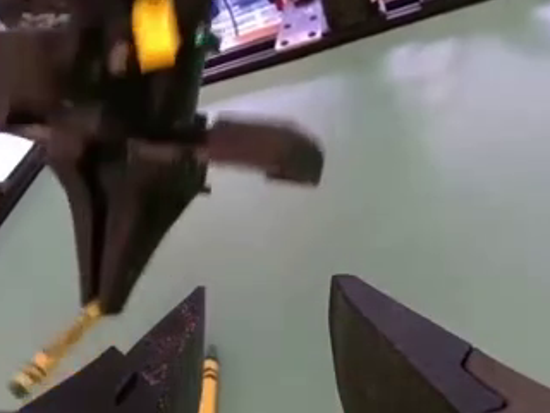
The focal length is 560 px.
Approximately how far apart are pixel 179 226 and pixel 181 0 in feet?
0.713

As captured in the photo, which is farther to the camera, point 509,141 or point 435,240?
point 509,141

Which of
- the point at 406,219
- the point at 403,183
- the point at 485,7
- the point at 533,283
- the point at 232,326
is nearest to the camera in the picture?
the point at 533,283

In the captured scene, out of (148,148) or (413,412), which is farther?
(148,148)

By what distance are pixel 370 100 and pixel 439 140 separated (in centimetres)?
9.3

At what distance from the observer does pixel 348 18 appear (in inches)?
22.77

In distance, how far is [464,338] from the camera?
0.865 feet

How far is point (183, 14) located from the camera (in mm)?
219

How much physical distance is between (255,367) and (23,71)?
177mm

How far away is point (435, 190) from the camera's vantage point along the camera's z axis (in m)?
0.355

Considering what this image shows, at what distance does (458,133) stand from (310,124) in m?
0.123

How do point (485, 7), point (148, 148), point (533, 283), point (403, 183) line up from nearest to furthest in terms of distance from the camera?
1. point (148, 148)
2. point (533, 283)
3. point (403, 183)
4. point (485, 7)

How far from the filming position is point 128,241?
0.252 meters

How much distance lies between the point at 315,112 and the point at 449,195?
174 mm

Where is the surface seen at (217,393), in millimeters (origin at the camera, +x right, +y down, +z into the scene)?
(-29, 92, 275)

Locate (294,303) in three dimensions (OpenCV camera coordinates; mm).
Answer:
(10, 53, 311)

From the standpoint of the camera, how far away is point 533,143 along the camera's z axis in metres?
0.364

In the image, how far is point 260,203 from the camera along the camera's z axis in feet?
1.316

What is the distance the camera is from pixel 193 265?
0.366 metres

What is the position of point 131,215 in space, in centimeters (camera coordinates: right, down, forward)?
(-6.5, 0.4, 24.7)

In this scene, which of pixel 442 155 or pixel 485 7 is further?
pixel 485 7

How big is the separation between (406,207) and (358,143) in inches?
3.59

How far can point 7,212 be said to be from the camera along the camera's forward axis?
0.525 metres
